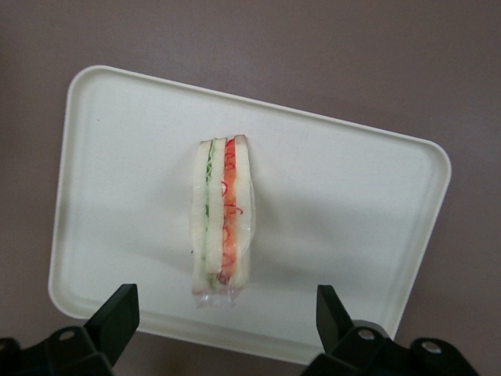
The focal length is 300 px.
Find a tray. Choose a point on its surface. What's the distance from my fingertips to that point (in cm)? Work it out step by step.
Where the fingertips would meet: pixel (230, 289), depth ~ 16.3 cm
Tray: pixel (336, 211), depth ~ 31.5 cm
Forward = object depth - fingertip depth = 31.5 - 16.3 = 15.2 cm
Right of the fingertips ~ 9.9 cm
Down from the fingertips ~ -3.3 cm
Distance = sqrt(forward**2 + right**2 + down**2) = sqrt(15.2**2 + 9.9**2 + (-3.3)**2) = 18.4 cm
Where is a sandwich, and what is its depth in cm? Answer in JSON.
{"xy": [222, 221], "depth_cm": 24.7}
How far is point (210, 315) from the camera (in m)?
0.340
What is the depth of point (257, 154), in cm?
30.5
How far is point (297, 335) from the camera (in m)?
0.343
